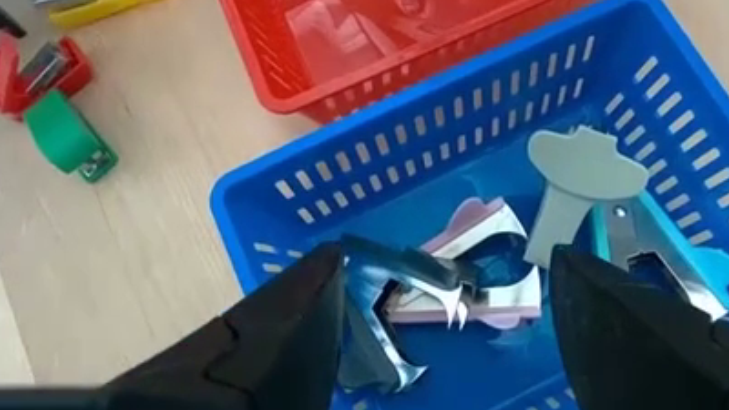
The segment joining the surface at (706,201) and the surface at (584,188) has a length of 4.4cm.
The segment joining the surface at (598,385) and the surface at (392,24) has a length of 19.4cm.
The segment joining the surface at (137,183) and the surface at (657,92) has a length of 20.1cm.
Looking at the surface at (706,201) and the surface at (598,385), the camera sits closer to the surface at (598,385).
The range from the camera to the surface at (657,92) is 19.1cm.
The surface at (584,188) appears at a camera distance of 18.4cm.
